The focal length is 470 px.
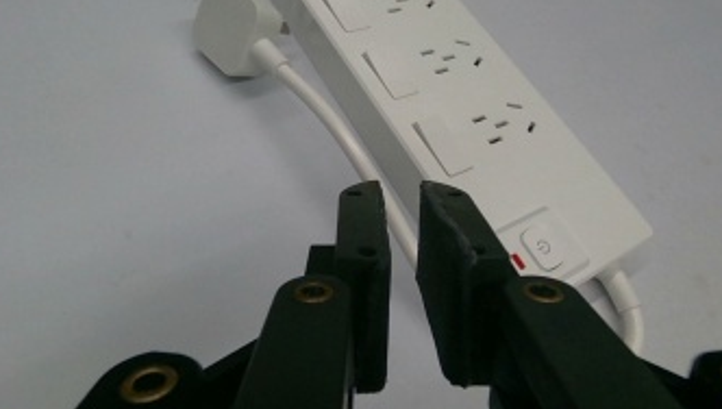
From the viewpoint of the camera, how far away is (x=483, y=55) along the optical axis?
9.43 inches

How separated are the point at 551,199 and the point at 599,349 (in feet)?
0.482

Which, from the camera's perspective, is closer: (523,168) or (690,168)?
(523,168)

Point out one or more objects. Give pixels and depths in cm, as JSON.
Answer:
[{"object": "strip", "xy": [451, 98], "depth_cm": 21.9}]

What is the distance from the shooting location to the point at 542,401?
0.060 m

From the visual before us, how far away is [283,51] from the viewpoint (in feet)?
0.815

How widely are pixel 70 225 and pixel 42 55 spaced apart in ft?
0.295

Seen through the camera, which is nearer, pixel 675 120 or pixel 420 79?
pixel 420 79

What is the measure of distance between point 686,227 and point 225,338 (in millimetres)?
235

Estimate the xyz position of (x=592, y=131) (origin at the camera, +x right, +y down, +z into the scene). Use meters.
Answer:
(0.130, -0.041, 0.264)

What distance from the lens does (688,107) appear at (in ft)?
0.980

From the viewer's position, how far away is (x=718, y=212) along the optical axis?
0.256 meters

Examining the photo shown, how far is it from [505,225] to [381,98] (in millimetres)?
77

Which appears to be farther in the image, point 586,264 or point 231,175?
point 231,175

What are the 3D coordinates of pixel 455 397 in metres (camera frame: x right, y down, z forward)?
(0.036, 0.072, 0.175)

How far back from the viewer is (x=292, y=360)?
0.198 feet

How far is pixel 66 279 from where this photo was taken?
16.7 centimetres

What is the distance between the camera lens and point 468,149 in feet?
0.672
